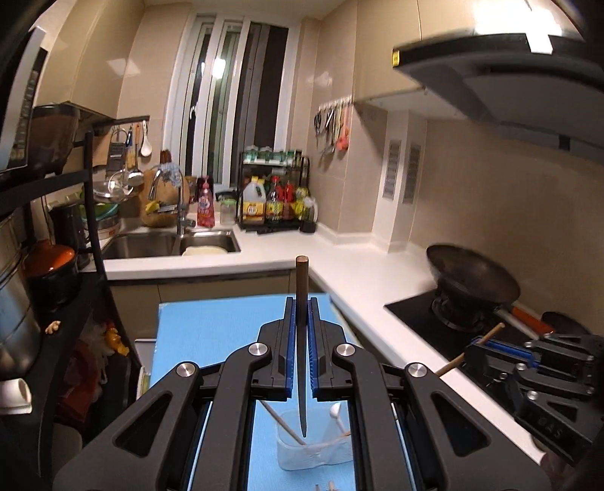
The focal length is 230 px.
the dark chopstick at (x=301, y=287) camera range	11.0 centimetres
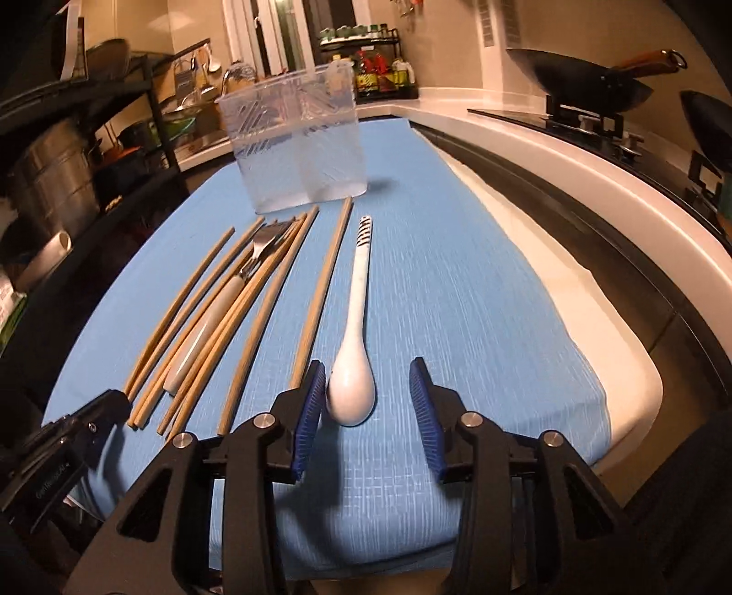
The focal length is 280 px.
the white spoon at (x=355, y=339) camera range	13.9 centimetres
